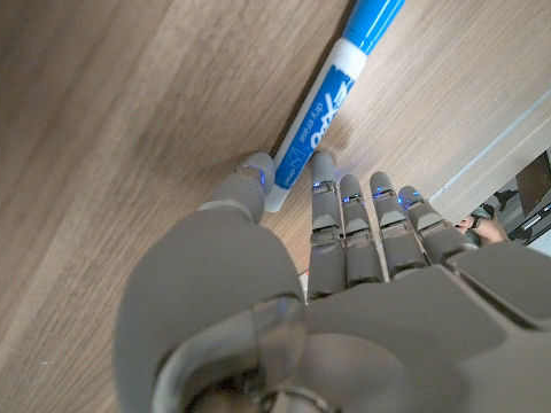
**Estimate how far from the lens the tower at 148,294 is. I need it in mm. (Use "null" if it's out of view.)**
null

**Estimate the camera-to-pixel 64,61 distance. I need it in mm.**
Approximately 80 mm.

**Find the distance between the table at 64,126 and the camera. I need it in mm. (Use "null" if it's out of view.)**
Approximately 90 mm.

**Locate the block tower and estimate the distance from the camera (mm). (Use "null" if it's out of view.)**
null

